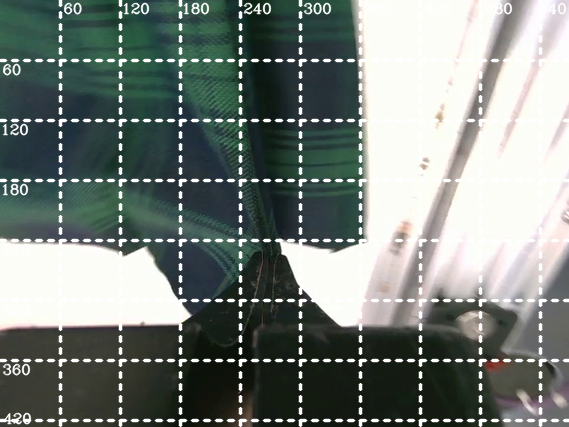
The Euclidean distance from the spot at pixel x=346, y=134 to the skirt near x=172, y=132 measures 9 centimeters.
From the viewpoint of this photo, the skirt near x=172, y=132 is 18 centimeters away.
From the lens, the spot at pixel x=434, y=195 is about 23 centimeters away.
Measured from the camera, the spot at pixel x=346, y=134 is 18 centimeters away.
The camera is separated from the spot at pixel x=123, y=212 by 21 centimeters.
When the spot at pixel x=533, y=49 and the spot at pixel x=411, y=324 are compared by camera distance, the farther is the spot at pixel x=411, y=324.
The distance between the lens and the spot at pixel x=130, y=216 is 21 centimeters.
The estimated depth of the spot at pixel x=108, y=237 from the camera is 22 centimeters.
